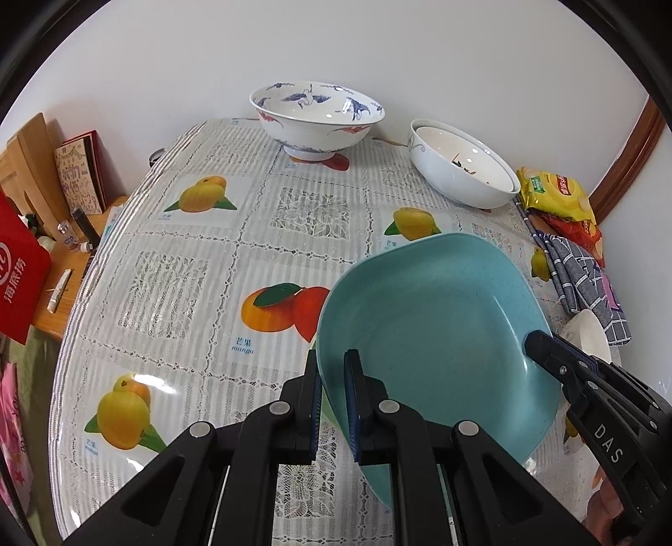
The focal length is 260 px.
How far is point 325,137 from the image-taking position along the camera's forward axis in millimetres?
254

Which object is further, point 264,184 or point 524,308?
point 264,184

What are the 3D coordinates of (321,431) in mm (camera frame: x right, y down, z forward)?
(-7, 99, 165)

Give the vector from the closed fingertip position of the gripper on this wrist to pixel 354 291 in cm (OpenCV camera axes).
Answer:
(1.2, -3.5, 0.2)

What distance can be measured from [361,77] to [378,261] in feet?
1.242

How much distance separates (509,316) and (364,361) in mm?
107

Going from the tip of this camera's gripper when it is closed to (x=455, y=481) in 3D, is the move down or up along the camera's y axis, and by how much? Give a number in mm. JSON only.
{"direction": "down", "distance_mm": 20}

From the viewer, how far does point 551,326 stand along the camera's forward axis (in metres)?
0.255

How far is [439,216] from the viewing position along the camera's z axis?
11.61 inches

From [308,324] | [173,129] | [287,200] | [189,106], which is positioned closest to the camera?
[308,324]

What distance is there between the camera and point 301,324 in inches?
8.03

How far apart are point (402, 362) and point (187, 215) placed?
25.0 cm

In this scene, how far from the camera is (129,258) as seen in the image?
20.0 centimetres

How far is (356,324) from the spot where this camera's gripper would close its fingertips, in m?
0.022

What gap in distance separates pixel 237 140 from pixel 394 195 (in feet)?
0.808

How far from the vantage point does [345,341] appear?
5.10 inches

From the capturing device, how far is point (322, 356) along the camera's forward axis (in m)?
0.110

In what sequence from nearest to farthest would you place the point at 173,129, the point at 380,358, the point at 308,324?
the point at 380,358 < the point at 308,324 < the point at 173,129

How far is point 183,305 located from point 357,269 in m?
0.152

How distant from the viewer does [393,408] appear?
76 mm

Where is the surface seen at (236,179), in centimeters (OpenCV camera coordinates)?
(-11.4, -13.5, 27.5)

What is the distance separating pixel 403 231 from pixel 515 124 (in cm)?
39.4

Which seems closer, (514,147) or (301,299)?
(301,299)

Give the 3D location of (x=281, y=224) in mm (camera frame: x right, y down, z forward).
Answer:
(-51, -68, 250)

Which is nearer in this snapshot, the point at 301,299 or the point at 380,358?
the point at 380,358

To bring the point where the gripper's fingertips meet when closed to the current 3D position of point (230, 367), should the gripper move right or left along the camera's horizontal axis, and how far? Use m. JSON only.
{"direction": "left", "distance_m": 0.075}

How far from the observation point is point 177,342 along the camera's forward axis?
0.176 meters
